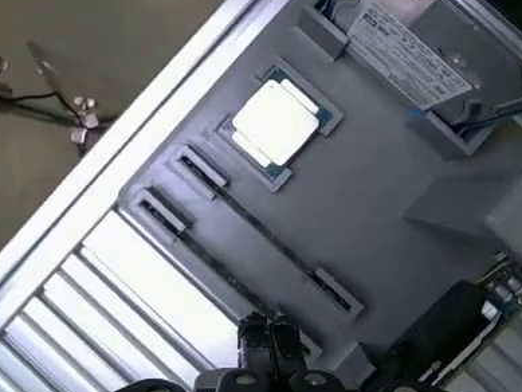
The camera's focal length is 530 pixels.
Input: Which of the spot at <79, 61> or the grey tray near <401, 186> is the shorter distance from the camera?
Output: the grey tray near <401, 186>
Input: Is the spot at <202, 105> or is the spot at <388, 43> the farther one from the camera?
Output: the spot at <202, 105>
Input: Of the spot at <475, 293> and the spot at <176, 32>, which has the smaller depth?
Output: the spot at <475, 293>
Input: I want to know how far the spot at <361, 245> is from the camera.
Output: roughly 335 millimetres
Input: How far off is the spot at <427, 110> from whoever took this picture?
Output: roughly 306 millimetres
